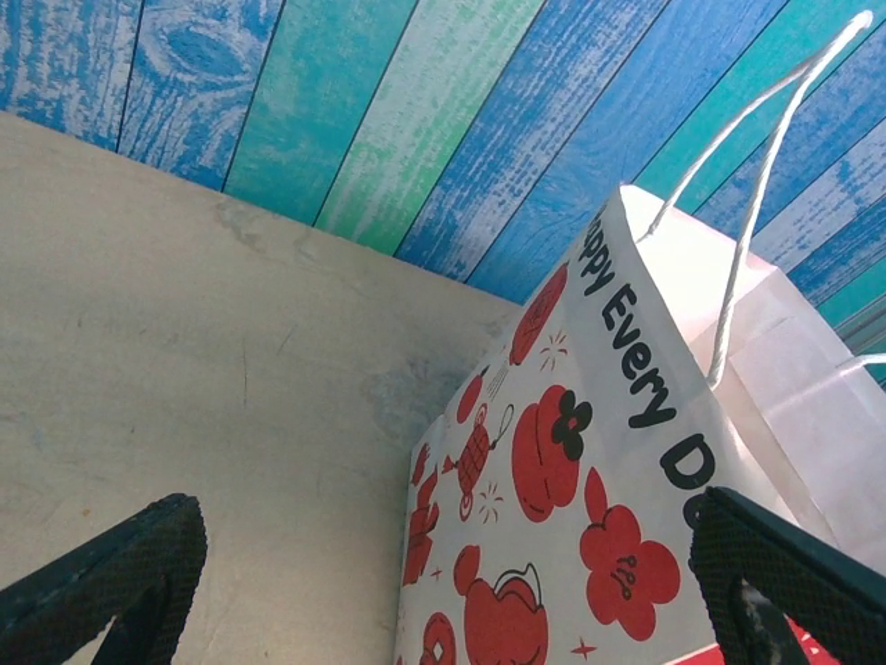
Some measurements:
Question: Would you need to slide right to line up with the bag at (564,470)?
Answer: yes

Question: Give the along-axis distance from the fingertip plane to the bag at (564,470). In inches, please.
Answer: About 3.9 inches.

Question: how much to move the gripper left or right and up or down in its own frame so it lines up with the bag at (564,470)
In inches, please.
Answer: Right: 1.8 inches, then down: 2.9 inches.

